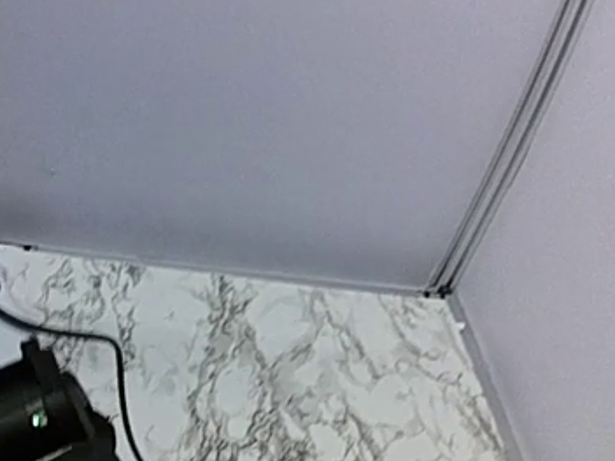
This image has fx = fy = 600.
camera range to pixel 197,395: 65 centimeters
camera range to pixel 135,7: 66 centimeters
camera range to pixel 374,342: 81 centimeters
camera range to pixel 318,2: 69 centimeters
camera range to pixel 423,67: 76 centimeters
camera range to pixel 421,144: 83 centimeters
